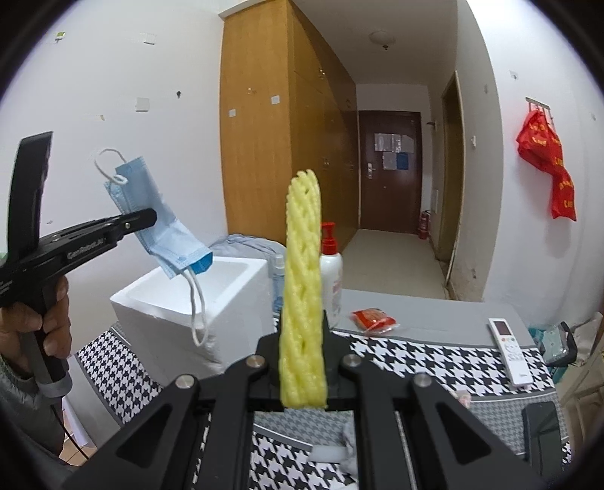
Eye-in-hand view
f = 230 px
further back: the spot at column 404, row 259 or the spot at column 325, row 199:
spot at column 404, row 259
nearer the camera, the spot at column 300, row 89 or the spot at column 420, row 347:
spot at column 420, row 347
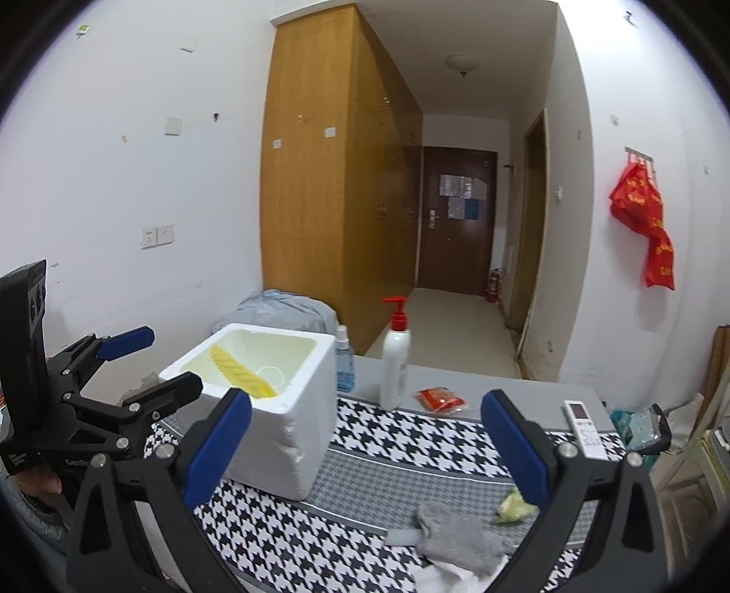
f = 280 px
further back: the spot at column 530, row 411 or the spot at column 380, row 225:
spot at column 380, row 225
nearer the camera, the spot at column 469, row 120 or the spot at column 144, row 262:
spot at column 144, row 262
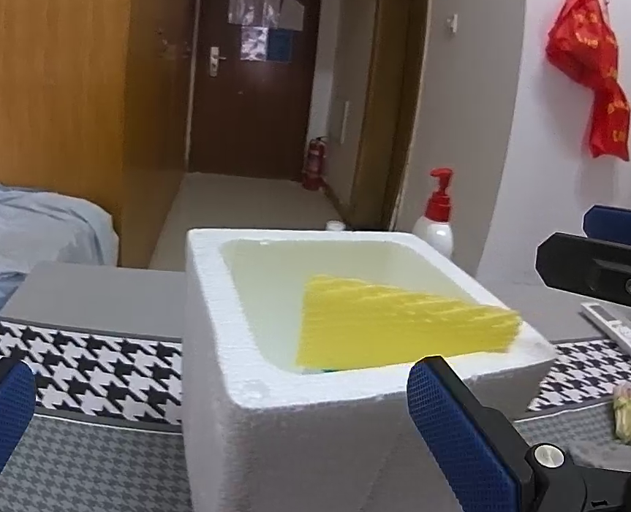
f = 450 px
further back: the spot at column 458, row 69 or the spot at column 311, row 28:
spot at column 311, row 28
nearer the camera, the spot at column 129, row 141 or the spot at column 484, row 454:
spot at column 484, row 454
